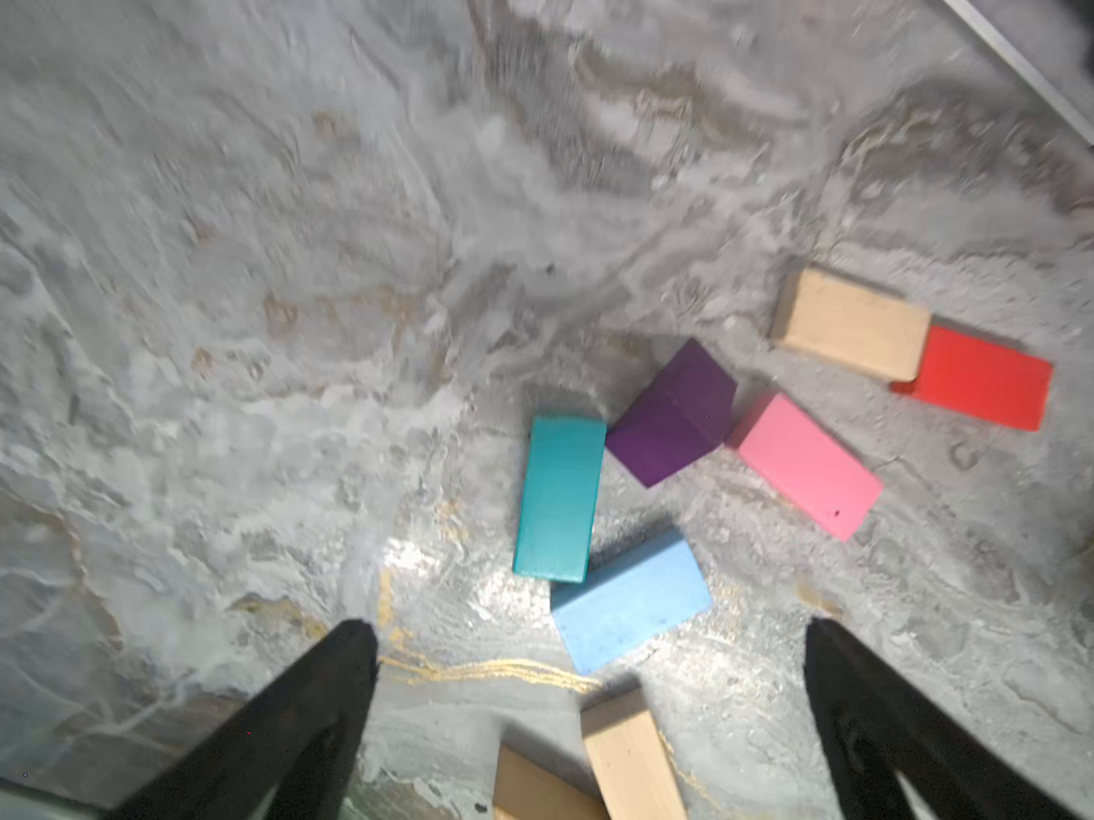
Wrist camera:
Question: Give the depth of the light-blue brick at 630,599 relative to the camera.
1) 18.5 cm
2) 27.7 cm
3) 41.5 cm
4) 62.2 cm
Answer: 1)

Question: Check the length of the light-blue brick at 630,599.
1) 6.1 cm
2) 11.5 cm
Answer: 1)

